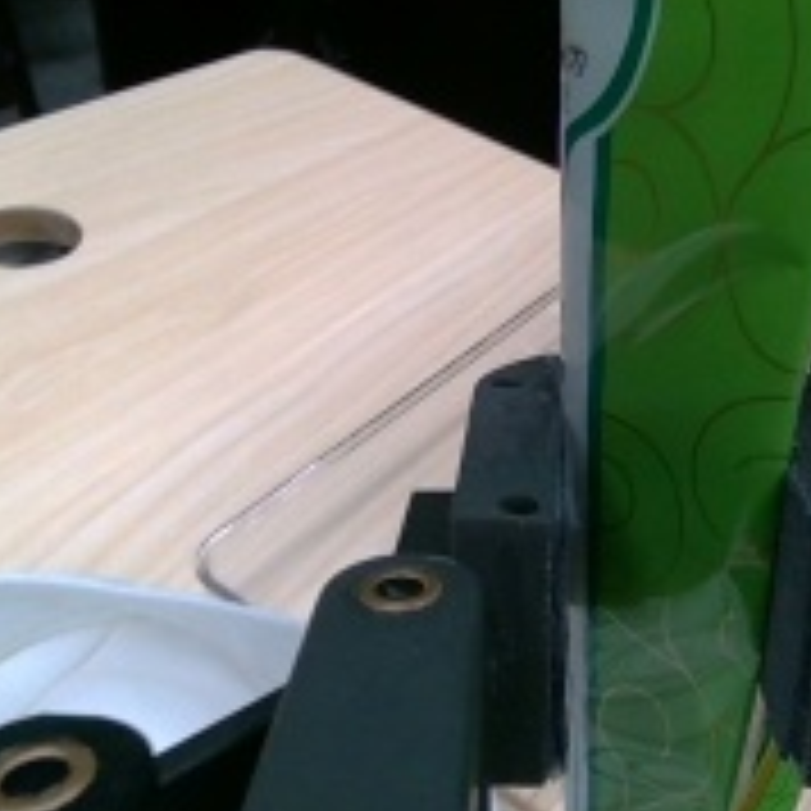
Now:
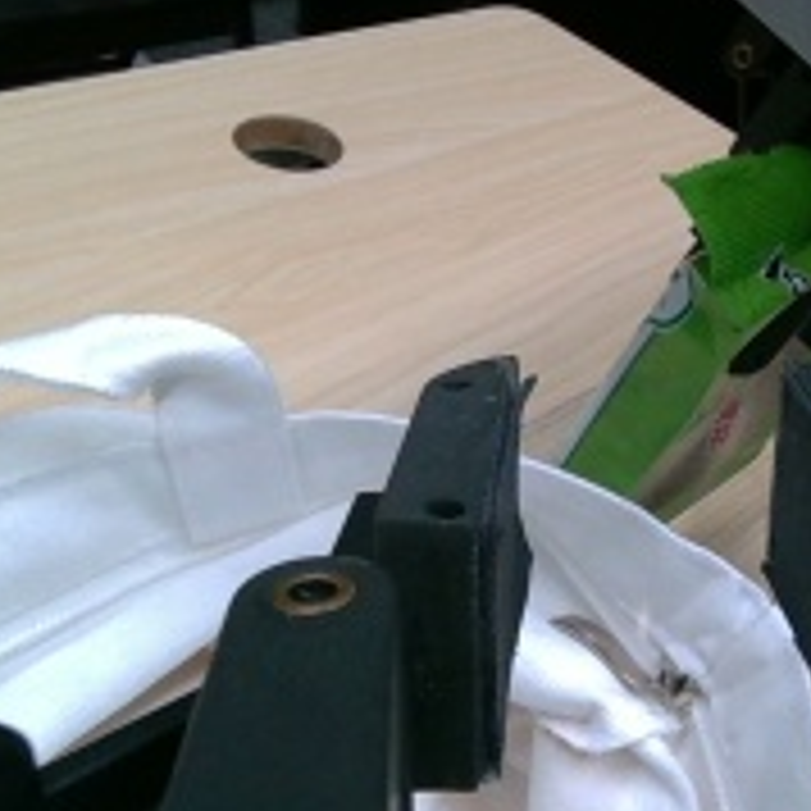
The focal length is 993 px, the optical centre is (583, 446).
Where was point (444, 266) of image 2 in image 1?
[197, 342]
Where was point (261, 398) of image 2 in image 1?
out of view
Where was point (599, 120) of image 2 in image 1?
[363, 157]
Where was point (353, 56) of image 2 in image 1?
[91, 130]
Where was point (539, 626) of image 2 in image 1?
hidden
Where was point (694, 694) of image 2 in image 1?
hidden
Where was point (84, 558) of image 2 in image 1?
out of view
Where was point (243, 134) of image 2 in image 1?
out of view
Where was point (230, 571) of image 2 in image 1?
out of view
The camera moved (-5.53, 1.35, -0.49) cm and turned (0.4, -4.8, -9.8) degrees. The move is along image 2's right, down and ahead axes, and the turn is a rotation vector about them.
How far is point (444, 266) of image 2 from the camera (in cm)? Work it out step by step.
Same point in image 1: (197, 342)
Lens distortion: small
Without the rotation = (197, 342) rotated by (-0.4, 4.8, 9.8) degrees = (312, 296)
Disparity in x = 312 - 444 = -132 px
Pixels from centre = 312 - 583 = -271 px
Depth = (focal length * move right - pixels from centre * move ahead) / disparity = (993 * (-5.53) - (-271) * (-0.49)) / (-132) = (-5491.29 - 132.79) / (-132) = -5624.08 / (-132) = 42.6 cm
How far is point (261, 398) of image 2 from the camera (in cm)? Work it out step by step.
Same point in image 1: out of view, so can't triangulate
Estimated depth ≈ 18.8 cm
